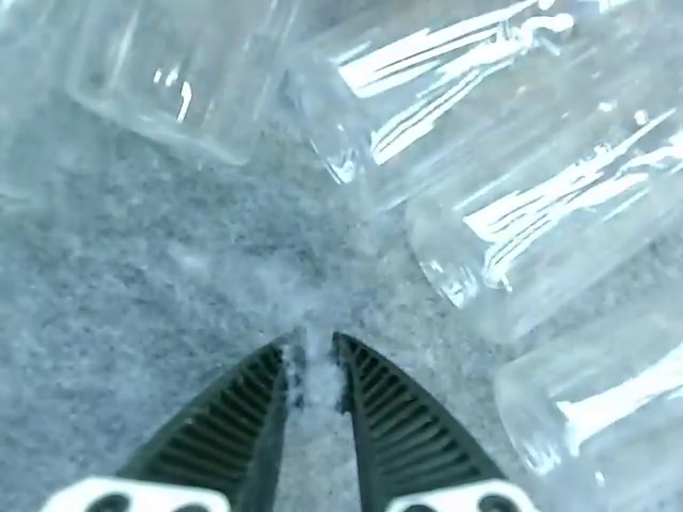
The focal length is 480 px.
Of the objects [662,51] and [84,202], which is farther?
[662,51]

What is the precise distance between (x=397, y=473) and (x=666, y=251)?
0.380 ft

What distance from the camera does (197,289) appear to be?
0.406 ft

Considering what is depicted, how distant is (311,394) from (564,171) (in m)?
0.10

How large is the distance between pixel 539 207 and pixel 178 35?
0.11 metres

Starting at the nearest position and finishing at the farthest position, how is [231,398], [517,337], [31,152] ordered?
[231,398] → [31,152] → [517,337]

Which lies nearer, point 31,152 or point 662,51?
point 31,152

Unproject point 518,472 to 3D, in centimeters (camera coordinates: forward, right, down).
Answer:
(13.6, 4.6, 6.1)

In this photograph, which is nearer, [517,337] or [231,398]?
[231,398]

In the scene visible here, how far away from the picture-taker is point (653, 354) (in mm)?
145

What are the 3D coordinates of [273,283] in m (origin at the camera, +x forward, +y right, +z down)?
(0.127, -0.021, 0.007)

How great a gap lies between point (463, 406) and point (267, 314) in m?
0.06

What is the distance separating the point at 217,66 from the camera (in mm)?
128

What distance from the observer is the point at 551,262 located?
0.14 meters

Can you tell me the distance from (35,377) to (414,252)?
100 mm

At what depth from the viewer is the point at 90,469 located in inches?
4.61

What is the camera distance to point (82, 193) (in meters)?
0.12

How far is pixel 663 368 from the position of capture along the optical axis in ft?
0.48

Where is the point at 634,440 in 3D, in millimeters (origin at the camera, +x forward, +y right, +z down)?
(143, 83, 54)

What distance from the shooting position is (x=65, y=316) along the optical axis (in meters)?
0.12

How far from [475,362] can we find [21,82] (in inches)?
5.45

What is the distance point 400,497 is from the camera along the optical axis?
0.255ft

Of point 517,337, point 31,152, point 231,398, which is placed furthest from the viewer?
point 517,337
